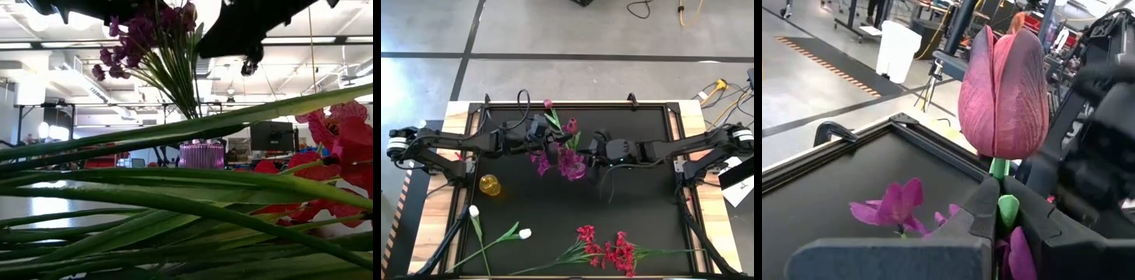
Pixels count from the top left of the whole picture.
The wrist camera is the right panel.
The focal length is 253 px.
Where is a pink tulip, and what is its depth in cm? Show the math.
Pixel: (1003, 86)
Edges: (961, 86), (1046, 86)
Size in pixels = 1046 - 961 = 85 px
Physical size: about 3.2 cm
Depth = focal length * physical size / size in pixels = 253 * 3.2 / 85 = 9.5 cm
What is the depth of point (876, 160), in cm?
52.9
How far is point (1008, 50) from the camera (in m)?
0.09
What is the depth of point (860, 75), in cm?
290.0
